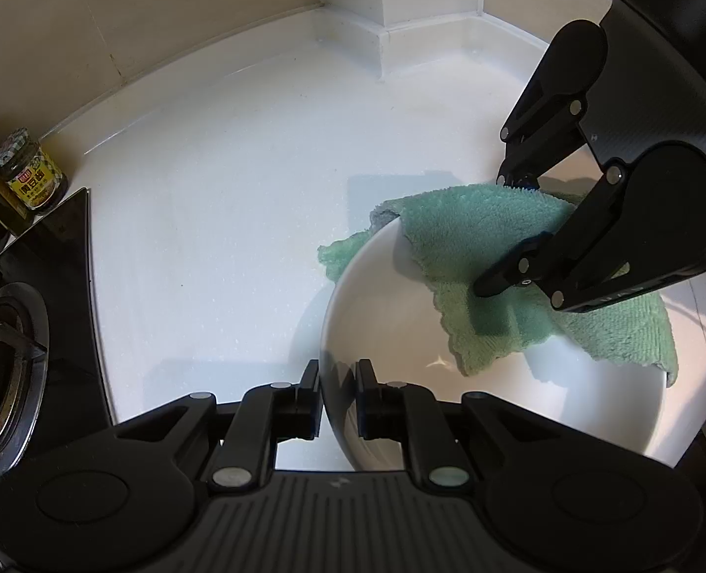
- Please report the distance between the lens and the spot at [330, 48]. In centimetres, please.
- 37.9 cm
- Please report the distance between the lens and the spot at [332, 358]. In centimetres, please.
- 15.0 cm
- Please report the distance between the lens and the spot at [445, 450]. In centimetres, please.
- 6.8 cm
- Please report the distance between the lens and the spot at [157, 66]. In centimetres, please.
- 32.8 cm
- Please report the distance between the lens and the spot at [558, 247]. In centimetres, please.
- 14.5 cm
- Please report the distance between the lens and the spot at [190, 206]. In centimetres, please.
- 26.4 cm
